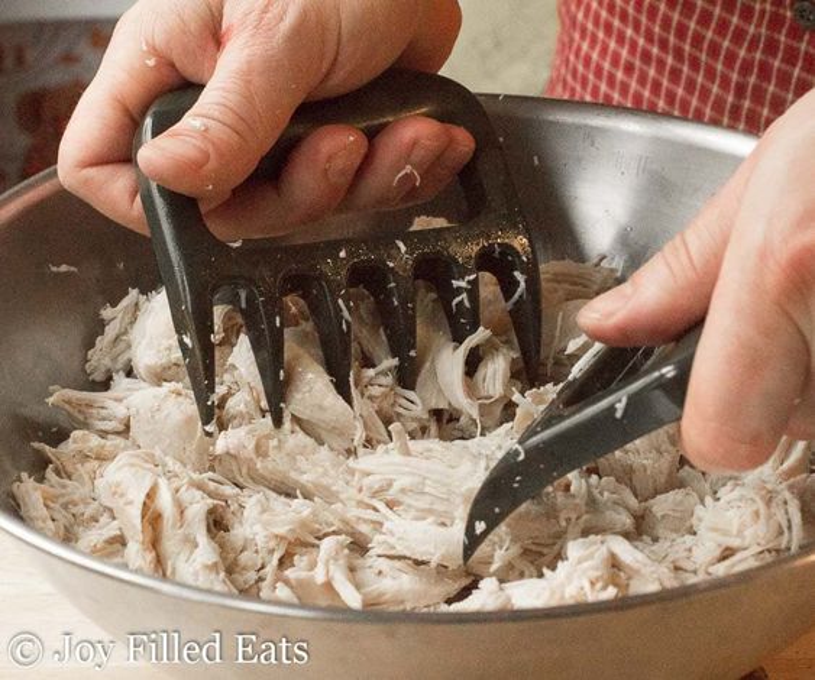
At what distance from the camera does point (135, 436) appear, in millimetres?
It's about 542 millimetres away.
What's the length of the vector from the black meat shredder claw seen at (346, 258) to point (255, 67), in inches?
2.6 inches or so.
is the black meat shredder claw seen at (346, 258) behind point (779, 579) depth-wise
Yes
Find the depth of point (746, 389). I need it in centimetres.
43.4 centimetres, roughly.
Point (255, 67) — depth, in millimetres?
It's about 544 millimetres away.
